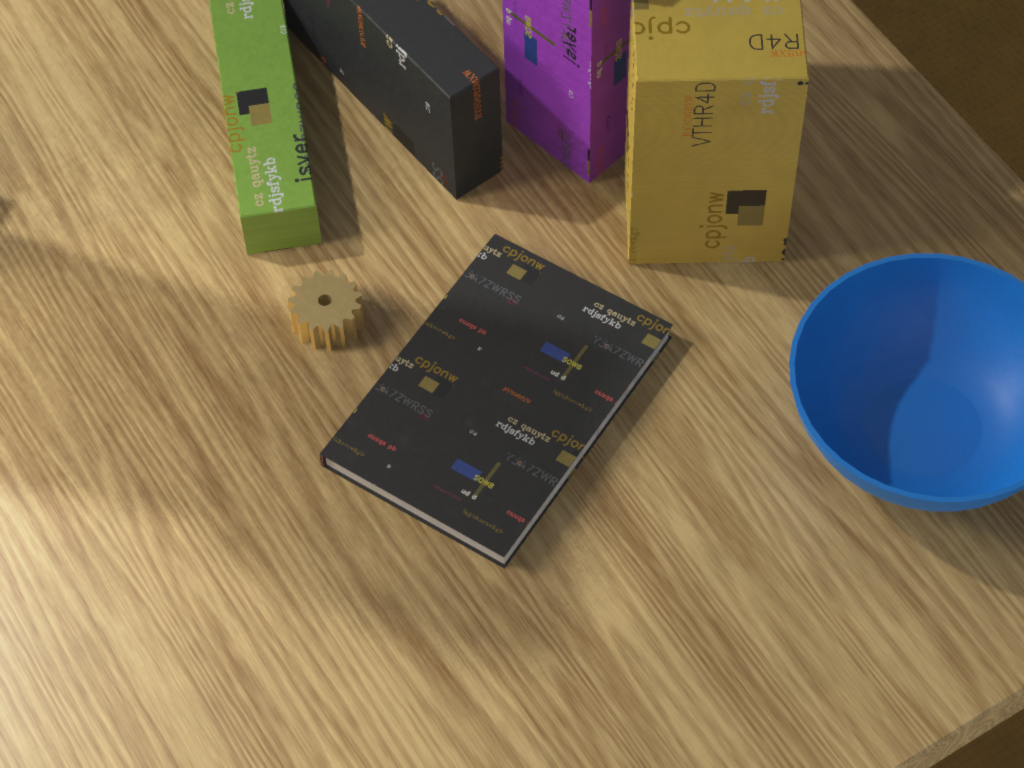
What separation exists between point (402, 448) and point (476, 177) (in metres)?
0.19

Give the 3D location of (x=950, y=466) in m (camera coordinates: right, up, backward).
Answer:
(0.240, -0.045, -1.267)

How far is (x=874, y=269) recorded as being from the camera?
127.6 centimetres

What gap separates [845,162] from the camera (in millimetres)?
1387

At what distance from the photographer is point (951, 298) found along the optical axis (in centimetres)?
129.1

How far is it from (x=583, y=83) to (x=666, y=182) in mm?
78

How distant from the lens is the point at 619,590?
4.051 ft

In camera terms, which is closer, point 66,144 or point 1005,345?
point 1005,345

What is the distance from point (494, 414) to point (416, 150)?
19.5cm

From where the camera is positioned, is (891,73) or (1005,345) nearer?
(1005,345)

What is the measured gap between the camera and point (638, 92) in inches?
47.95

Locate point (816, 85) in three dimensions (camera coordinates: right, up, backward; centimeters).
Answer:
(18.7, 18.3, -141.9)

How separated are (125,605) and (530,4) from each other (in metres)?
0.40

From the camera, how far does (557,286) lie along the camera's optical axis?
132.5 centimetres

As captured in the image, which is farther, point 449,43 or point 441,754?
point 449,43

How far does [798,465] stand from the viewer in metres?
1.27

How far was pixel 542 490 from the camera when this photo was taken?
1.25 meters

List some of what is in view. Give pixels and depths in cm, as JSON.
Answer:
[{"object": "book", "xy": [497, 399], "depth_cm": 128.5}, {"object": "bowl", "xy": [917, 380], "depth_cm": 129.8}]
